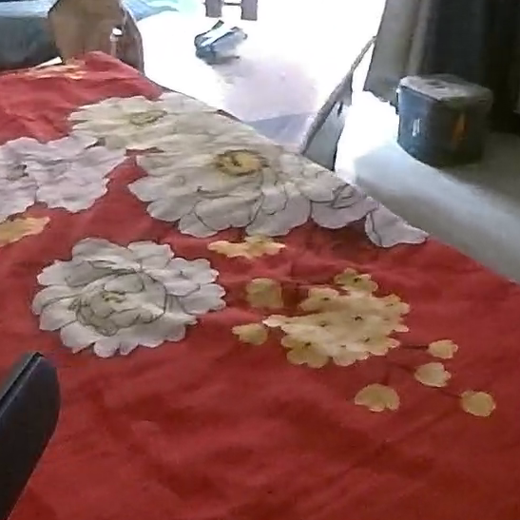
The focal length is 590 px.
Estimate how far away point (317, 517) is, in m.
0.20
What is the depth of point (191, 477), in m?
0.21
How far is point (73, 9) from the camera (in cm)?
101.1
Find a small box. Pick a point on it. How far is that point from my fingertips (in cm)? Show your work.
Where the fingertips would meet: at (295, 352), depth ≈ 13.1 cm
Small box: at (445, 114), depth ≈ 184.8 cm
Ahead = object depth - fingertip depth = 184.8 - 13.1 = 171.7 cm
Right of the fingertips ≈ 48.3 cm
Down from the fingertips ≈ -31.4 cm
Distance = √(ahead² + right² + down²) = √(171.7² + 48.3² + (-31.4)²) = 181.1 cm
